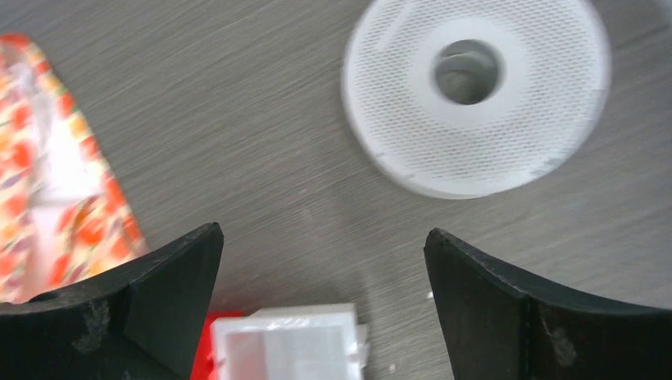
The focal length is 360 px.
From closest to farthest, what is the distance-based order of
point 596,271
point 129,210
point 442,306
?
point 442,306 → point 596,271 → point 129,210

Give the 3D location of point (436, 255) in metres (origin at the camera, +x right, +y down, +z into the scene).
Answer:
(0.038, 0.025, 0.134)

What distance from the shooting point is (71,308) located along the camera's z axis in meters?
0.06

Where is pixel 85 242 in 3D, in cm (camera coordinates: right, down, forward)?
(-29.4, 6.1, 40.7)

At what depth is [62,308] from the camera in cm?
6.4

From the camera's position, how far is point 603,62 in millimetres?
269

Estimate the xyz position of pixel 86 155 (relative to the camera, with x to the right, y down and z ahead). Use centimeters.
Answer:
(-30.1, -4.2, 42.0)

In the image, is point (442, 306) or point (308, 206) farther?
point (308, 206)

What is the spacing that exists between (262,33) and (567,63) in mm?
296

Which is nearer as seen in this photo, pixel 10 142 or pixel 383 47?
pixel 383 47

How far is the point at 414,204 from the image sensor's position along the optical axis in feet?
1.15

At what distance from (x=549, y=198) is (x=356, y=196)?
7.08 inches

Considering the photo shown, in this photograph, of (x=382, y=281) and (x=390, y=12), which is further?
(x=382, y=281)

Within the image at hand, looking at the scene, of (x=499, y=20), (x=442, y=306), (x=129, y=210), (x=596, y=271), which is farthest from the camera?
(x=129, y=210)

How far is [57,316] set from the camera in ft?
0.19

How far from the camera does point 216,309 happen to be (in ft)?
1.24

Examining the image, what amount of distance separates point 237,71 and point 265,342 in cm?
29.5

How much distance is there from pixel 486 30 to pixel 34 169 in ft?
1.69

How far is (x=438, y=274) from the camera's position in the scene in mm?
131

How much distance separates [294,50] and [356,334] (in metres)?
0.29

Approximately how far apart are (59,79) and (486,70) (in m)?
0.50

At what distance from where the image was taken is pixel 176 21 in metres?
0.42

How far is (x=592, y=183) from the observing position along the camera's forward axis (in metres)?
0.33
